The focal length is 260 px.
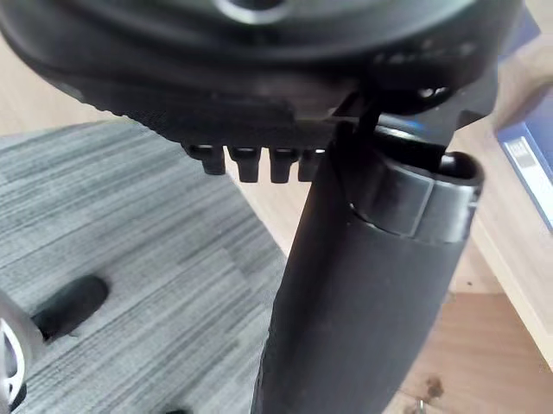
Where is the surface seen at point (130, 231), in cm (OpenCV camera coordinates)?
(-32.6, 2.1, 54.0)

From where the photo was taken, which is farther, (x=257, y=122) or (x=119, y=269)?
(x=119, y=269)

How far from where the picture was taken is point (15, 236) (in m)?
0.46

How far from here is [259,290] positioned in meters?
0.63

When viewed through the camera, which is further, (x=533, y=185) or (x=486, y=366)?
(x=486, y=366)

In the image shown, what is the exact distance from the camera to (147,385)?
1.628 feet

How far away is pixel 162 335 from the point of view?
523 millimetres

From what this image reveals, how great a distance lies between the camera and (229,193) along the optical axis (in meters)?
0.65

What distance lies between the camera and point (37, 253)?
0.47 meters

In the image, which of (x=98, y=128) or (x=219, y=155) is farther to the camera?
(x=98, y=128)

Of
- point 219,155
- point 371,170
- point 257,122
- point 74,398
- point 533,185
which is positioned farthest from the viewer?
point 74,398

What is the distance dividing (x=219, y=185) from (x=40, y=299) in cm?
40.4

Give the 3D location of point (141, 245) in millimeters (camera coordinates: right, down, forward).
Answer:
(-306, 51, 542)

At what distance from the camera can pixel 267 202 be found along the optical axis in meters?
0.64

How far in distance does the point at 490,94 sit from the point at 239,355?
24.78 inches

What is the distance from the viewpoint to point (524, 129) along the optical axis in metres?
0.29

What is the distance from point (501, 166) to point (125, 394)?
70.6 centimetres

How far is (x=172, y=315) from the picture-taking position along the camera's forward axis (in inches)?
21.17

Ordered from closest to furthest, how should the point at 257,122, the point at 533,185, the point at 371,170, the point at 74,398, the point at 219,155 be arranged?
1. the point at 371,170
2. the point at 257,122
3. the point at 219,155
4. the point at 533,185
5. the point at 74,398

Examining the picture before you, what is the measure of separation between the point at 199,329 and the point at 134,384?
14.4cm

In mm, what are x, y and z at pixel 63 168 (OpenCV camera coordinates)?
(-448, -107, 514)

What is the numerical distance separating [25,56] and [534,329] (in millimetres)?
419

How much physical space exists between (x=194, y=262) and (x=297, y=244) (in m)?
0.56
